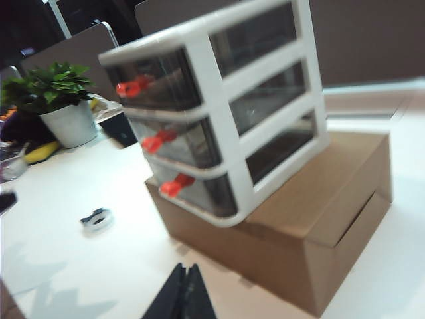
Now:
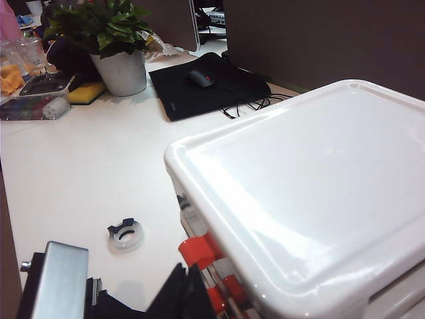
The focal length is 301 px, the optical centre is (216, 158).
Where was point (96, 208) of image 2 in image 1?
[67, 217]
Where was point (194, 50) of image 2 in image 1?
hidden
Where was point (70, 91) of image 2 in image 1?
[26, 153]
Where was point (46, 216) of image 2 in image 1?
[20, 238]
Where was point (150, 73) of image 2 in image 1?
[99, 123]
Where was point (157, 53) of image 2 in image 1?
[102, 111]
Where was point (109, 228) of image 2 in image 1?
[81, 220]
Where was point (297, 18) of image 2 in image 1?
hidden
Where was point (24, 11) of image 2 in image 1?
out of view
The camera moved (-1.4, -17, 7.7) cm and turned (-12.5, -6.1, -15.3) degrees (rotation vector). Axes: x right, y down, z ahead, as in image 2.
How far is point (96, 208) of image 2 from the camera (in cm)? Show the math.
Same point in image 1: (67, 217)
Lens distortion: small
With the camera's turn undone = (67, 217) rotated by (12.5, 6.1, 15.3) degrees = (104, 115)
Disparity in y = 115 − 208 = -93 px
Pixels from centre = 115 − 158 = -43 px
Depth = (focal length × move down − pixels from centre × move ahead) ÷ disparity = (301 × (-17) − (-43) × 7.7) ÷ (-93) = (-5117 − (-331.1)) ÷ (-93) = -4785.9 ÷ (-93) = 51.5 cm
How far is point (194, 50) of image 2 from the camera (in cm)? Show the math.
Same point in image 1: hidden, so can't triangulate
Estimated depth ≈ 110.1 cm
